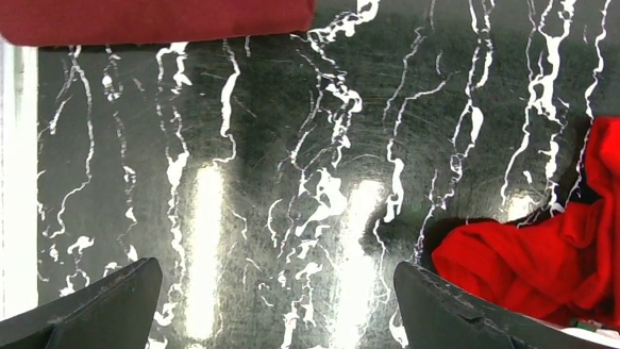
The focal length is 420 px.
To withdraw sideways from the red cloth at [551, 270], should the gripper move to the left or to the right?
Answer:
left
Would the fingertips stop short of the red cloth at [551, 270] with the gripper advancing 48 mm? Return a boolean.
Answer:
true
